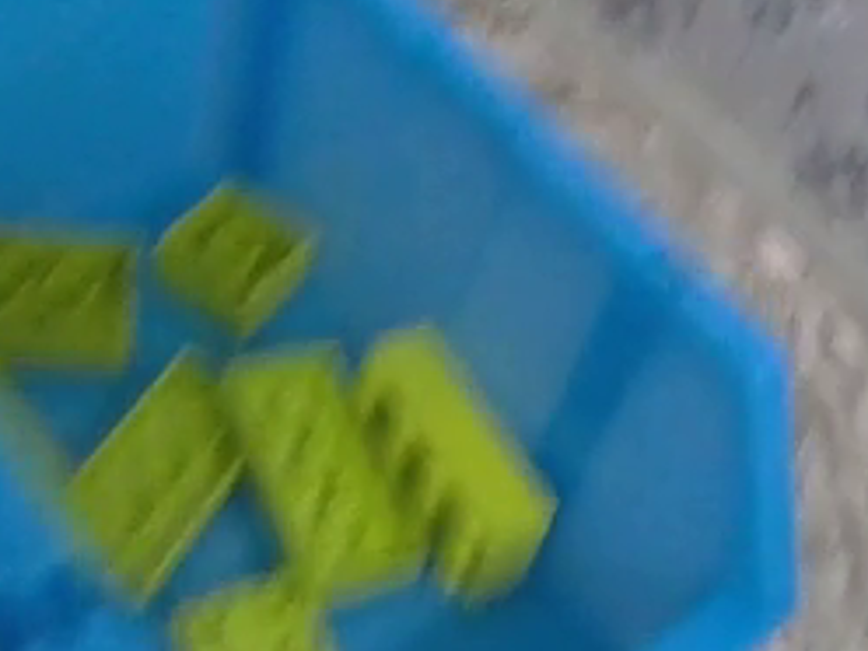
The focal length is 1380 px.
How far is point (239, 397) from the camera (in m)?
0.35
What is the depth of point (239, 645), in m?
0.32
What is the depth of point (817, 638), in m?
0.38
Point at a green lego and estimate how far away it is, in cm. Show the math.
Position in the image: (477, 502)
Endpoints: (390, 333), (517, 579)
Span in the image = √((517 - 390)² + (579 - 333)²) = 277 px
Actual span ≈ 7.2 cm
Distance from the camera = focal length × actual span / span in the image = 1380 × 7.2 / 277 = 35.9 cm
